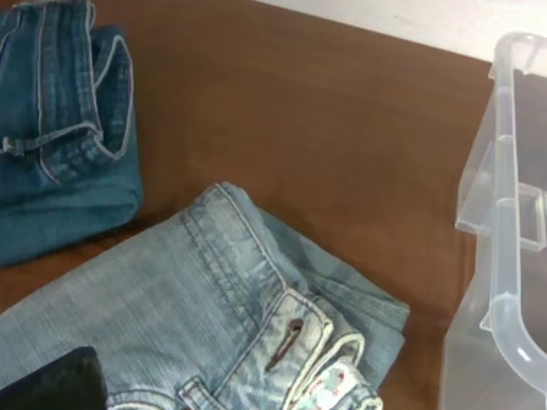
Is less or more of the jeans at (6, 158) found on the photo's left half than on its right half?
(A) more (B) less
(A) more
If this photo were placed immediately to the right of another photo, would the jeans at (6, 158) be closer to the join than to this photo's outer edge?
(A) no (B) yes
(B) yes
